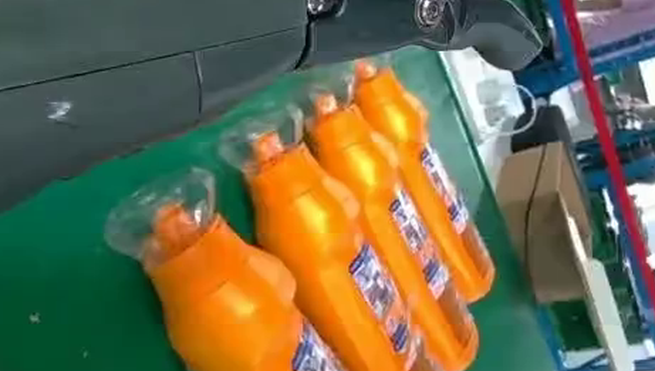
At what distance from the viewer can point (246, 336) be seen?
0.324 m

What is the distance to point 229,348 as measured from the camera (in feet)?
1.058

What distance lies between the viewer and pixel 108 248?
0.336 metres

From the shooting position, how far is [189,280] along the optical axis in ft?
1.054

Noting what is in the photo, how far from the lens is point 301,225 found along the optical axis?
42.3 centimetres

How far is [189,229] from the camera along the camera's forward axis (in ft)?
1.073

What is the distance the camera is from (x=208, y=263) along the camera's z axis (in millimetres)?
325

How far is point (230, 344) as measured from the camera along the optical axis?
1.057 feet
